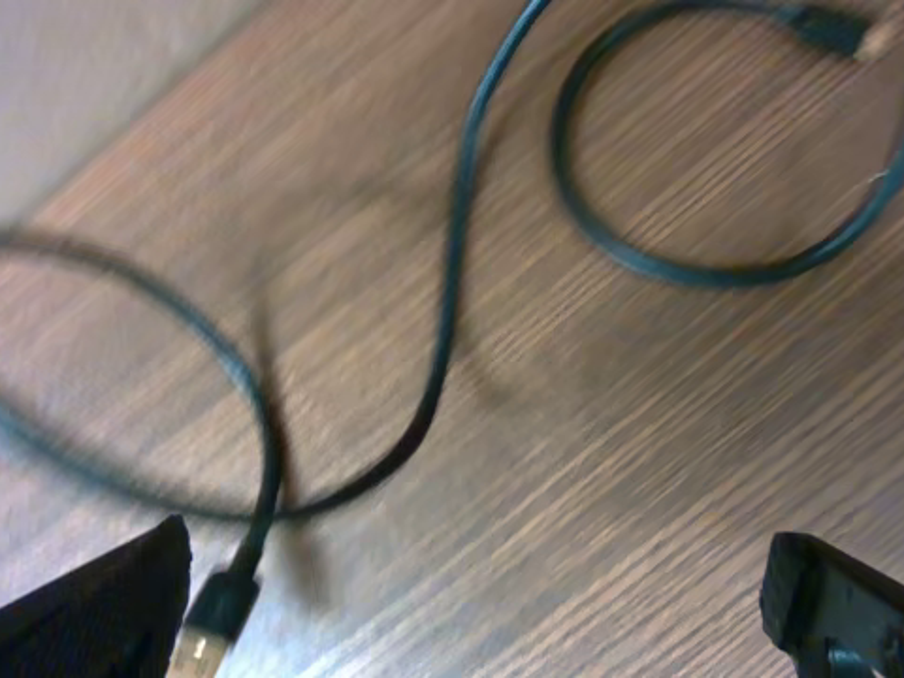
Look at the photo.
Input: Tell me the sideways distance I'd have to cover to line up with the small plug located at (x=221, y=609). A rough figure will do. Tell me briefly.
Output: 76mm to the left or so.
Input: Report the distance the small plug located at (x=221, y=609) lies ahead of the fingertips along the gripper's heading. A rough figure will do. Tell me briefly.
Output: Roughly 54mm.
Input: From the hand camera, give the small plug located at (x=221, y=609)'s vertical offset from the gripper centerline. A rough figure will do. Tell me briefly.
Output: Around 73mm down, I think.
